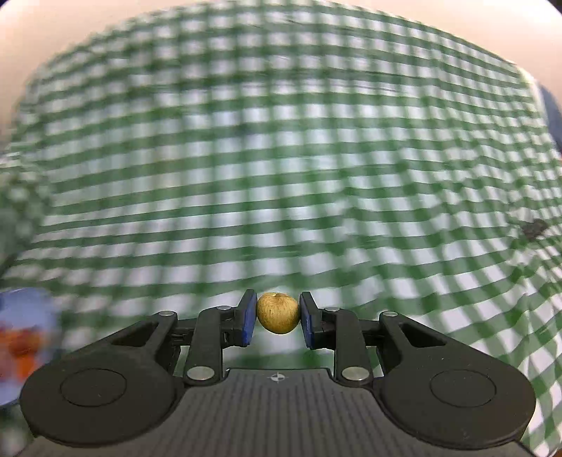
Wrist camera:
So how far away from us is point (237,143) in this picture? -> 49.8 cm
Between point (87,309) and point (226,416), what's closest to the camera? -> point (226,416)
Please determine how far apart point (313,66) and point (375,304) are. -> 48.4 cm
